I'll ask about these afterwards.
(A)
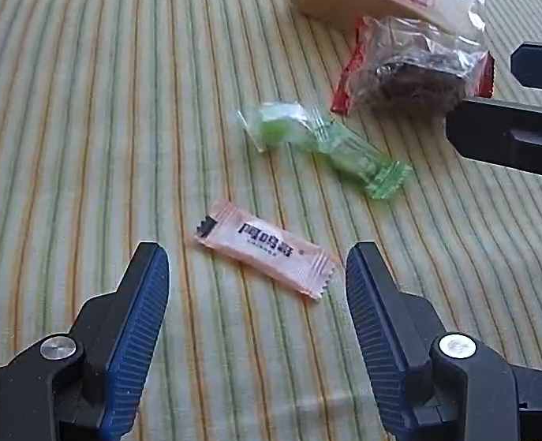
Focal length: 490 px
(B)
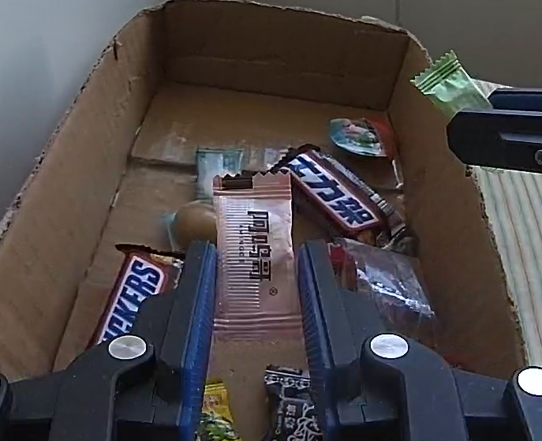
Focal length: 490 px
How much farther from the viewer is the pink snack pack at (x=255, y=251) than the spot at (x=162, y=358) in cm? The pink snack pack at (x=255, y=251) is farther by 5.0 cm.
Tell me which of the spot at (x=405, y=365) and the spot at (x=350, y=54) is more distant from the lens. That would be the spot at (x=350, y=54).
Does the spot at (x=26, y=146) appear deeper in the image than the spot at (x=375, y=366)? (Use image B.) Yep
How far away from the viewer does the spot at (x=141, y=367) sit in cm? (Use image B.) 7.8 cm, roughly.
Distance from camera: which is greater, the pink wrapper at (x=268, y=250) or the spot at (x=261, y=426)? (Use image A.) My answer is the pink wrapper at (x=268, y=250).
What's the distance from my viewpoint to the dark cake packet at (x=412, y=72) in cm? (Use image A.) 21.3 cm or so.
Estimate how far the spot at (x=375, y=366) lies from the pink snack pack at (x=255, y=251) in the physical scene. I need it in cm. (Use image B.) About 5.7 cm apart.
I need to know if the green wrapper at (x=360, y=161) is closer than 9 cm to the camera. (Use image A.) Nope
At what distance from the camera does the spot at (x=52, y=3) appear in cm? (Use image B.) That's 26.3 cm.
